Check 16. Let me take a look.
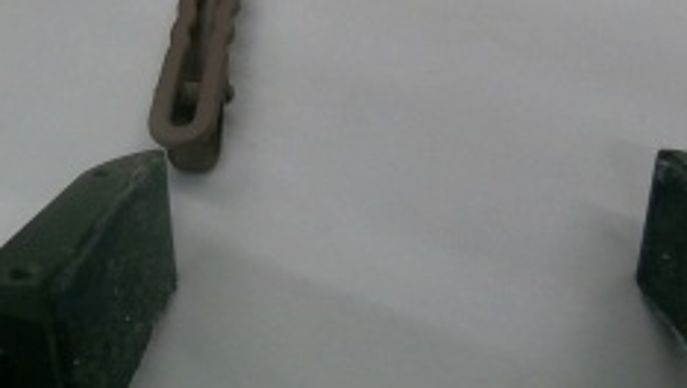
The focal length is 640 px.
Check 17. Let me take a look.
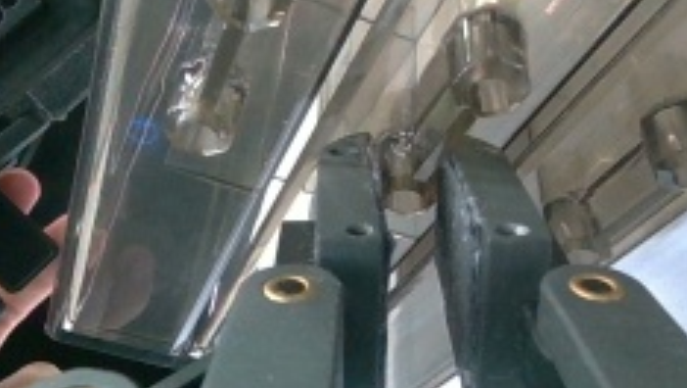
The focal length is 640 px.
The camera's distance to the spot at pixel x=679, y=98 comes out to 92mm.
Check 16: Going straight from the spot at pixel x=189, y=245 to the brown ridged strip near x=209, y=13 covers 42mm.
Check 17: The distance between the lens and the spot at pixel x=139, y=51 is 91mm.
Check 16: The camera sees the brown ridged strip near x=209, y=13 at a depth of 115mm.
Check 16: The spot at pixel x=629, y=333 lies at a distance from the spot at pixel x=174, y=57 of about 86mm.
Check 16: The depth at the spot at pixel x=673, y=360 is 96mm.
